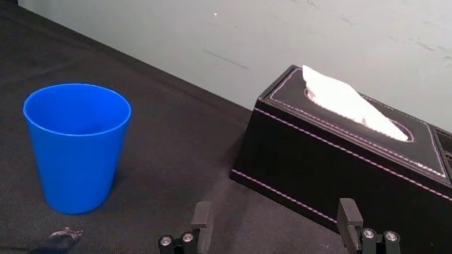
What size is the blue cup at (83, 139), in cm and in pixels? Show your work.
Actual size ≈ 9.4 cm
Edge pixels: (70, 84), (100, 204)
Apparent size = √((100 - 70)² + (204 - 84)²) = 124 px
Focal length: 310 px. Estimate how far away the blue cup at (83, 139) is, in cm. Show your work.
Depth = focal length · actual size / apparent size = 310 · 9.4 / 124 = 23.5 cm
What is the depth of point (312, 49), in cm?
63.7
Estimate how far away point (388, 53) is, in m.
0.59
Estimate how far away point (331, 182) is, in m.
0.28
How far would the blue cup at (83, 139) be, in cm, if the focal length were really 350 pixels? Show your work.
Depth = focal length · actual size / apparent size = 350 · 9.4 / 124 = 26.5 cm
